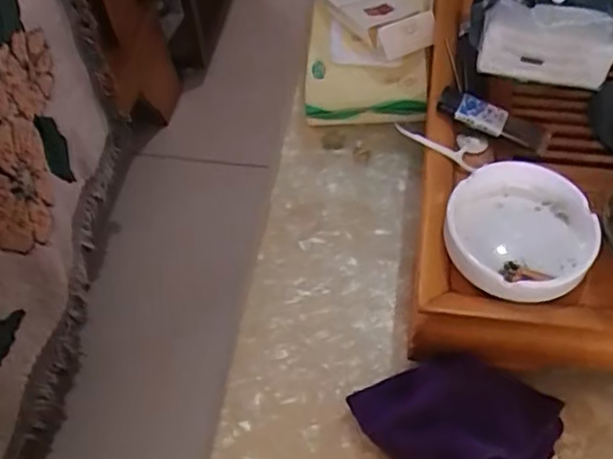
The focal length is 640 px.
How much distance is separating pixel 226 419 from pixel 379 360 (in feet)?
0.34

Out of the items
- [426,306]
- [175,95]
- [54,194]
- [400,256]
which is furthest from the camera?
[175,95]

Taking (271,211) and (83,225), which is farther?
(83,225)

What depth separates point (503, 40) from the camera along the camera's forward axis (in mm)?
402

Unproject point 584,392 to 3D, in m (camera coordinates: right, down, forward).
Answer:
(0.177, 0.104, 0.395)

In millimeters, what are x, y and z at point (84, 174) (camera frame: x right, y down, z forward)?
(-277, -71, 832)

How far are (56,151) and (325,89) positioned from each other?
38.8cm

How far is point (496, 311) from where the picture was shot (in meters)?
0.35

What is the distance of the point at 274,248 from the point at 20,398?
1.390 feet

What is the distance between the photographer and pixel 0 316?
69.3 centimetres

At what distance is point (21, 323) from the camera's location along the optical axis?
722 millimetres

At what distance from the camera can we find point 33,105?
704 mm

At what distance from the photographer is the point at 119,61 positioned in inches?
35.54

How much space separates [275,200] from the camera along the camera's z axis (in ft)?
1.62

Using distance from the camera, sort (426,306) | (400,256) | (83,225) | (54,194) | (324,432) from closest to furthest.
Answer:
(426,306) → (324,432) → (400,256) → (54,194) → (83,225)

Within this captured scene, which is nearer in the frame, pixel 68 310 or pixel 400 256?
pixel 400 256

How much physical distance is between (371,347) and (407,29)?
25.4cm

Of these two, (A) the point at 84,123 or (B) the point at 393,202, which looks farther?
(A) the point at 84,123

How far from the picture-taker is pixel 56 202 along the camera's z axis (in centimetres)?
73.0

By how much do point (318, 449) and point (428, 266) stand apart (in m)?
0.13

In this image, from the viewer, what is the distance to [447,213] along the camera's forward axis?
1.248 ft

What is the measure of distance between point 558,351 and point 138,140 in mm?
836

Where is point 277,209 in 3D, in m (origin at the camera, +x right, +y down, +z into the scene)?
(-0.021, -0.015, 0.489)
